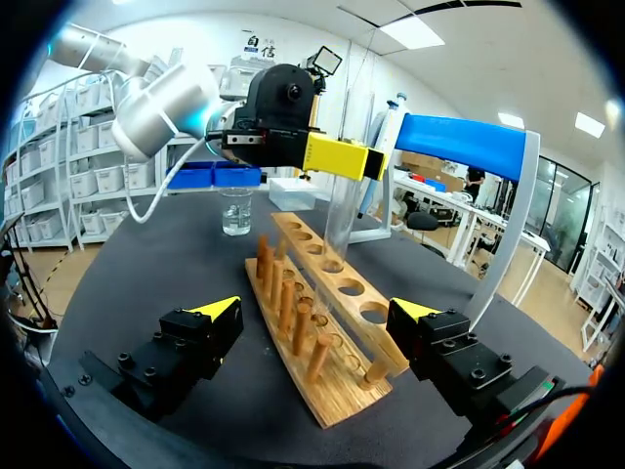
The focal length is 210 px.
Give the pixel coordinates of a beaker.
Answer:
(234, 211)

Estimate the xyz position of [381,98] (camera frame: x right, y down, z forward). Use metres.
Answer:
(0.974, -1.963, 2.554)

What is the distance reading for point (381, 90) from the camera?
249.7cm

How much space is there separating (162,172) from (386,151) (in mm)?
1769

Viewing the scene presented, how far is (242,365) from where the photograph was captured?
0.15 meters

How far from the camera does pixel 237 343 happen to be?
171 millimetres

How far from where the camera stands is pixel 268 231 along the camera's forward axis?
42.0 centimetres

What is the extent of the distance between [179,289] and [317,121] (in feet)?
8.25

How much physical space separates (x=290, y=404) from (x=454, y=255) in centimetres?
186.5

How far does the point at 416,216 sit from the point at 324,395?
4.969ft

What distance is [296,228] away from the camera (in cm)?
25.2

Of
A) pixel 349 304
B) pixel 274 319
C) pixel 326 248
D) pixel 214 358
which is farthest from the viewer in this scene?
pixel 274 319

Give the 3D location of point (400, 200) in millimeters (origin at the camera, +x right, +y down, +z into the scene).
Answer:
(1361, -446, 3125)

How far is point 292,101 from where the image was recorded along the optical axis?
0.18 metres

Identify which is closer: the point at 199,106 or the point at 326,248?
the point at 326,248

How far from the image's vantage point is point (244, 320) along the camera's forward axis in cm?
20.1

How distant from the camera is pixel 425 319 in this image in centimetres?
6.4

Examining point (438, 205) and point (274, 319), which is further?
point (438, 205)
